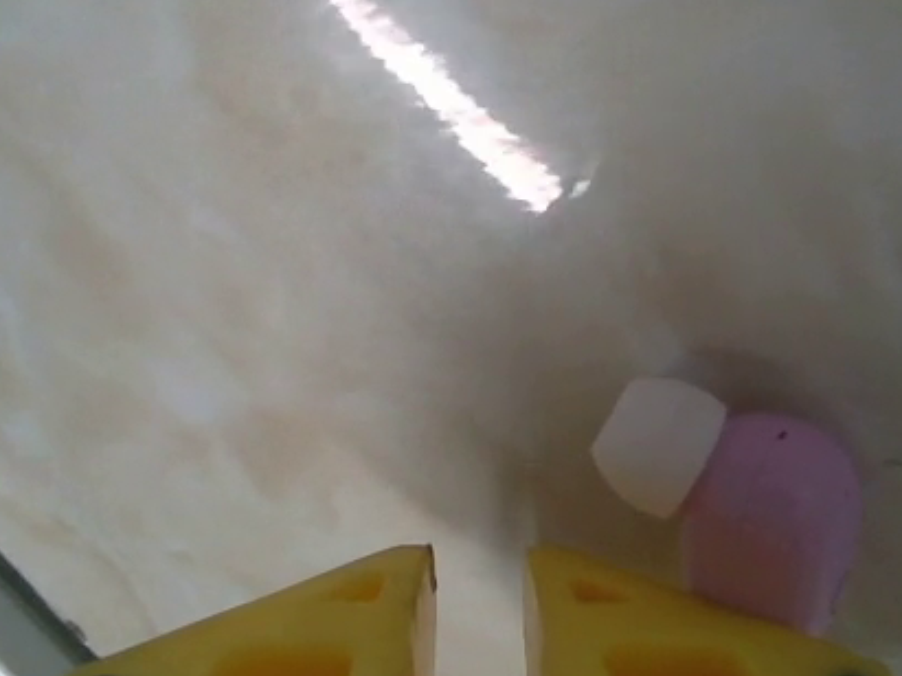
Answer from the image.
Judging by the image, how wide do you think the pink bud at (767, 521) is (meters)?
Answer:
That'd be about 0.017 meters.
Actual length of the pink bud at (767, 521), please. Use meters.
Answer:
Roughly 0.026 meters.
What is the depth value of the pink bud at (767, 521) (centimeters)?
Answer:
7.4 centimeters, roughly.
